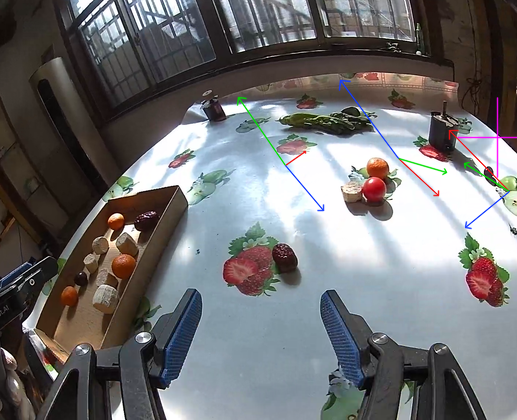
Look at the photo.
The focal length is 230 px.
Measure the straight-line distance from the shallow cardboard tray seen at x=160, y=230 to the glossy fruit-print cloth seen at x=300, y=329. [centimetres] Around 21.3 cm
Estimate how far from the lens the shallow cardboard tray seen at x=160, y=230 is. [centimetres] Around 28.0 cm
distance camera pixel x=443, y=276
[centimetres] Around 15.8 cm
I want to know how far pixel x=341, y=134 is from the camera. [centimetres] Around 40.0 cm
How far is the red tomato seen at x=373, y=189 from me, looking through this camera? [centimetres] Around 24.2 cm
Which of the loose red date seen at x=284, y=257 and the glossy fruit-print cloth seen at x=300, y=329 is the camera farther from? The loose red date
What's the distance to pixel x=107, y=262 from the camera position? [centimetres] Around 30.0 cm
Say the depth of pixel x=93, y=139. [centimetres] Around 150.4 cm
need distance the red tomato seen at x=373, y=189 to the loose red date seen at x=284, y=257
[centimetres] Around 13.5 cm
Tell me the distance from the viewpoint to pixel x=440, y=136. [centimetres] Around 28.8 cm
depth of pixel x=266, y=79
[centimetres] Around 115.6 cm
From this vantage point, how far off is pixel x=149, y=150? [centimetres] Around 57.4 cm
